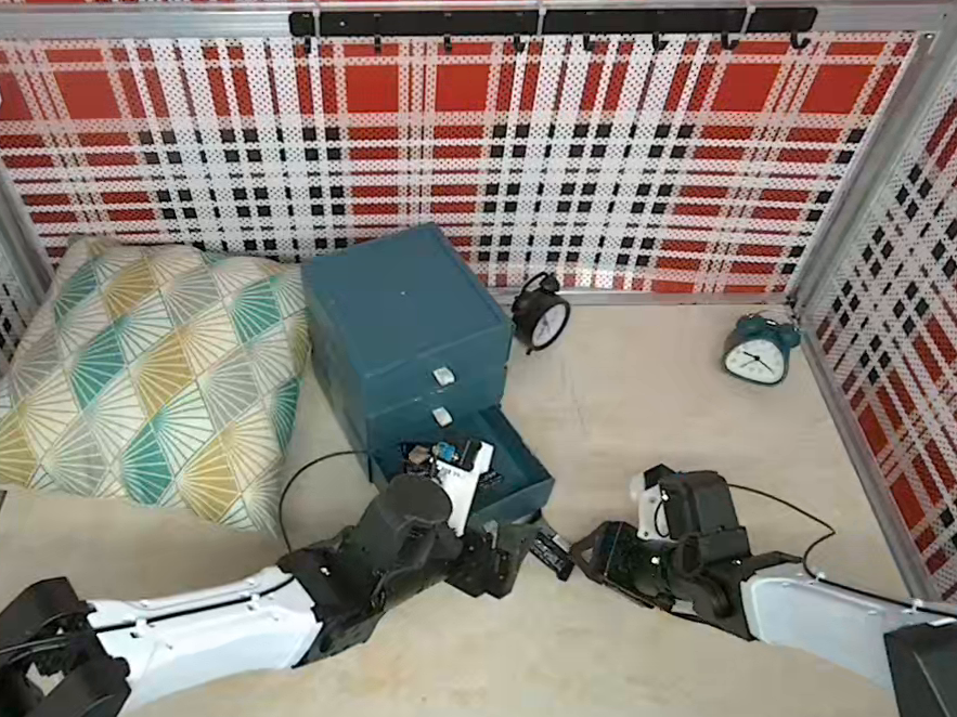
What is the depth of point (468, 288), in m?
0.946
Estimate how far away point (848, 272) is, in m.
1.173
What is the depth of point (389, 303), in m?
0.925
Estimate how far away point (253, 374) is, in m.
0.972
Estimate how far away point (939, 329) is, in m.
0.974
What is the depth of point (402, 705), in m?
0.857
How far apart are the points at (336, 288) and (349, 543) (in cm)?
37.7
